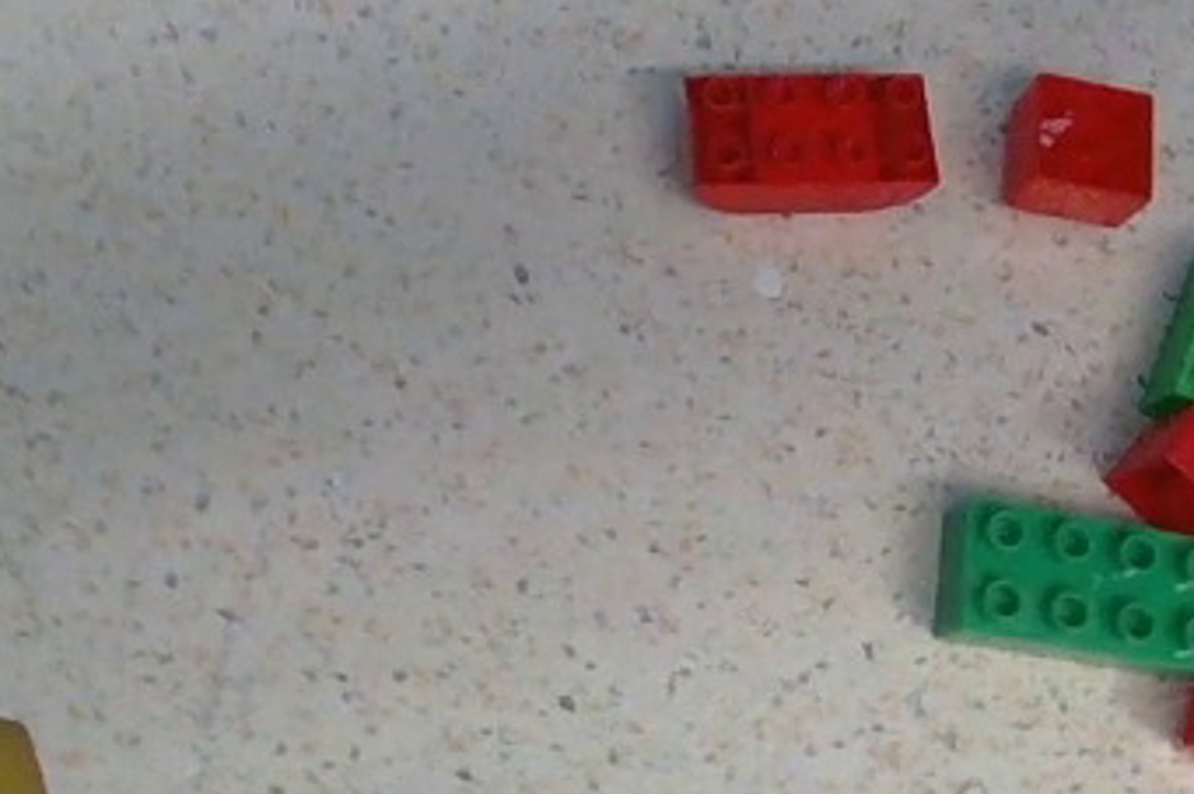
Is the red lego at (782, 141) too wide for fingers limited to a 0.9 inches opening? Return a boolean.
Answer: True
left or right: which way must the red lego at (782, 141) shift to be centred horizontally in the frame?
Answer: left
